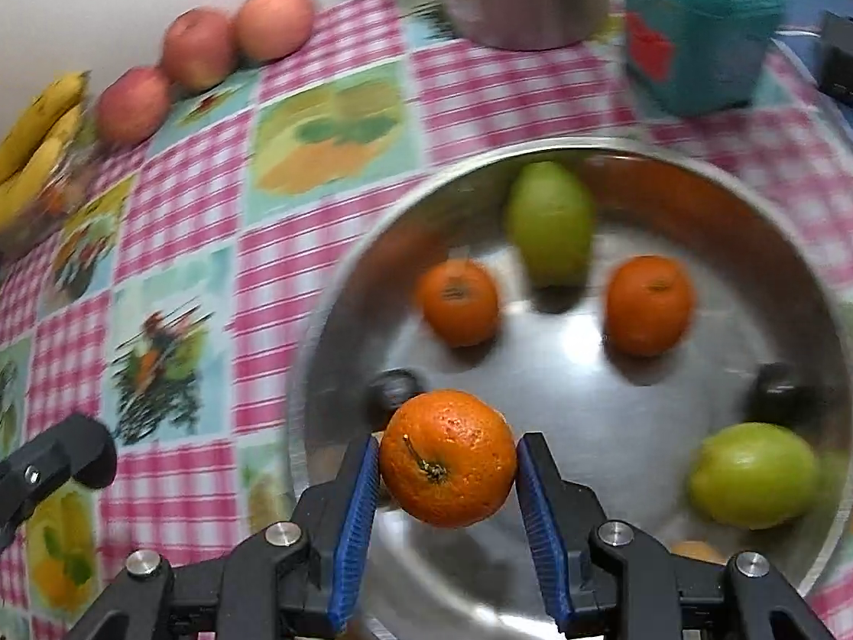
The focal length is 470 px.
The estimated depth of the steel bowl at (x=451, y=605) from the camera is 16.2 cm.
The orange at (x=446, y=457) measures 3.3 cm across.
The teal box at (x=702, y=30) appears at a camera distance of 16.5 cm.
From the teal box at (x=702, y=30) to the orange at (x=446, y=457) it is 21.9 cm.
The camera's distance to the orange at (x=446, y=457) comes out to 10.4 cm.
